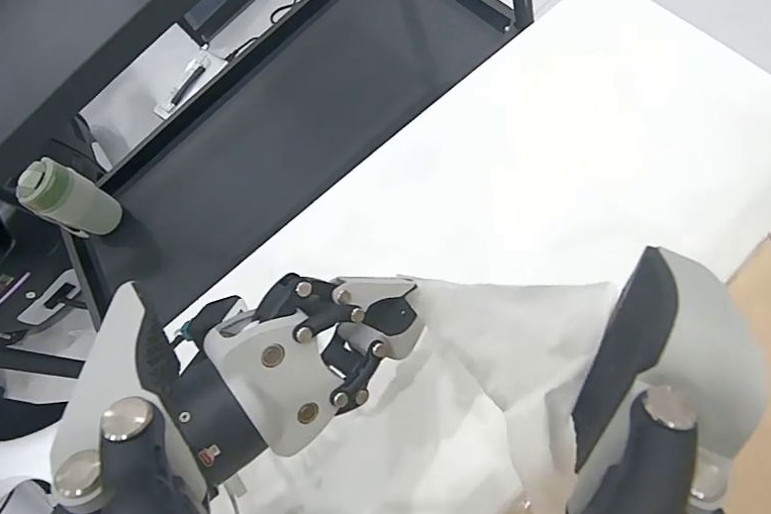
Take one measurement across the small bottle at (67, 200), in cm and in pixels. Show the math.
True size ≈ 7.4 cm
Opposite edges: (57, 222), (81, 175)
Size in the image = √((81 - 57)² + (222 - 175)²) = 53 px
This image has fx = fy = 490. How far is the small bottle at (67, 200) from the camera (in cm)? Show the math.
Depth = focal length × true size / size in the image = 490 × 7.4 / 53 = 68.4 cm
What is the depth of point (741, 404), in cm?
8.0
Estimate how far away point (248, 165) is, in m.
0.75
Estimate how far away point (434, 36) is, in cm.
74.0
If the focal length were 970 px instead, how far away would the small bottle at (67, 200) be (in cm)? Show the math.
Depth = focal length × true size / size in the image = 970 × 7.4 / 53 = 135.4 cm
